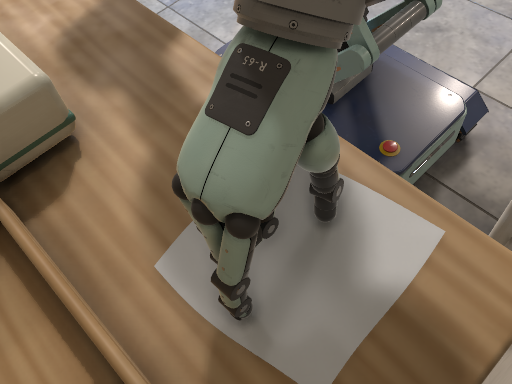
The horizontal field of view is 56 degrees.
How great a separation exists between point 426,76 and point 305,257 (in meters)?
1.140

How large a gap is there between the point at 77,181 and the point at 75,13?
0.218 metres

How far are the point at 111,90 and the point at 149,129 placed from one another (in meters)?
0.063

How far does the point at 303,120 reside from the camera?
0.749 feet

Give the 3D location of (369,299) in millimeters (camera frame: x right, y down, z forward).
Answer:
(71, 67, 303)

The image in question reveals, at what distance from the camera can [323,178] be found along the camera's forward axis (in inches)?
11.58

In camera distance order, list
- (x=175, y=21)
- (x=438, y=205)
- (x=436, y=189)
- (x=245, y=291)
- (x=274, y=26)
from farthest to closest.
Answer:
(x=175, y=21) > (x=436, y=189) > (x=438, y=205) > (x=245, y=291) > (x=274, y=26)

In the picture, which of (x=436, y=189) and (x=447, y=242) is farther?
(x=436, y=189)

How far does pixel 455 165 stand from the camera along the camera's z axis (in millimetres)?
1309

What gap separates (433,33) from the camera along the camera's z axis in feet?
5.261

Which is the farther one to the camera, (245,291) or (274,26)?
(245,291)

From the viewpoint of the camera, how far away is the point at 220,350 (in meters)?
0.295

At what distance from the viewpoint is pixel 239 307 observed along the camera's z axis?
0.913 ft

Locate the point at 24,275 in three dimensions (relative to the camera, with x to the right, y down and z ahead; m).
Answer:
(-0.156, 0.056, 0.326)

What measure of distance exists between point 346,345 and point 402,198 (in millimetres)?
113

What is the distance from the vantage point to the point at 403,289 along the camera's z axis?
1.000ft

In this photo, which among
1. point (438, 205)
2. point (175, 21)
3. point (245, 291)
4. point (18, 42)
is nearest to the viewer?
point (245, 291)

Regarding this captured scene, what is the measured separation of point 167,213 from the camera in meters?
0.353

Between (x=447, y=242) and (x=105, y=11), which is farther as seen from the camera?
(x=105, y=11)

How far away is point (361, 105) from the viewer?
1.194m

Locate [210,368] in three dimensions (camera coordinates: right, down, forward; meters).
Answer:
(-0.027, 0.105, 0.290)

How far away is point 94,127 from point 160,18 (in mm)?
145

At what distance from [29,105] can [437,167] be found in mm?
1164
